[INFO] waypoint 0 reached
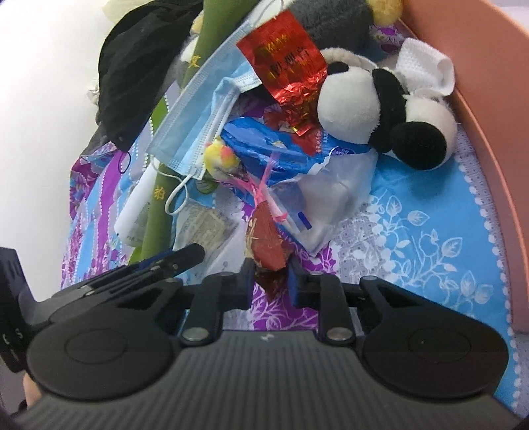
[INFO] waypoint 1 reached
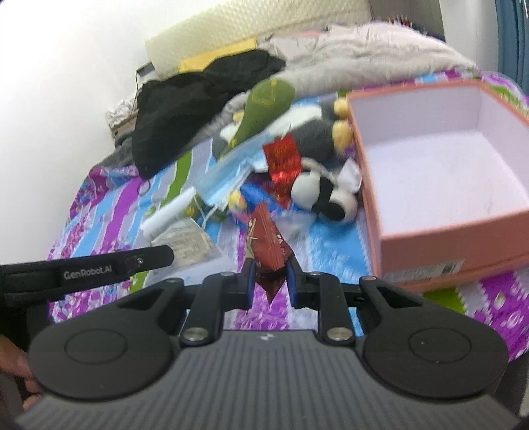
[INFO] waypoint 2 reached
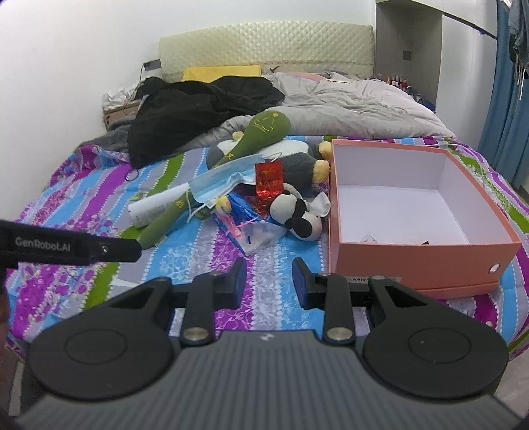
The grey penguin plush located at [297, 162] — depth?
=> 49.5 cm
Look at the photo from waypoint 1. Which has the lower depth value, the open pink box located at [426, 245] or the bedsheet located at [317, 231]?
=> the open pink box
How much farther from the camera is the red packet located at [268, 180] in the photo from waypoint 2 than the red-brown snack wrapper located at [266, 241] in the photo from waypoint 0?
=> 34.3 cm
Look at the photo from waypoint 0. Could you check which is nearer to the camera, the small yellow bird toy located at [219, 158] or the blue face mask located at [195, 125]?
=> the small yellow bird toy
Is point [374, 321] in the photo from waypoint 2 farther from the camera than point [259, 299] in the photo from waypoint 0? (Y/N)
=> N
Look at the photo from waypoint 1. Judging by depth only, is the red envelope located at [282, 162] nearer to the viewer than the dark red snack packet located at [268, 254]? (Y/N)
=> N
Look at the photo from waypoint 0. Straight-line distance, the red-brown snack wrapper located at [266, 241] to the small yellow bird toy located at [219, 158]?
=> 8.8 cm
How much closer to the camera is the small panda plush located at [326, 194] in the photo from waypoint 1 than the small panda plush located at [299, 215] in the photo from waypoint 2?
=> 8.5 cm
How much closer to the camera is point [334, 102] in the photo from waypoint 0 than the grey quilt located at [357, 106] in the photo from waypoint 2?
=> 78.2 cm
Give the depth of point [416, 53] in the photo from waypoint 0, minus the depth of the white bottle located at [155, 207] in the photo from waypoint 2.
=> -35.1 cm
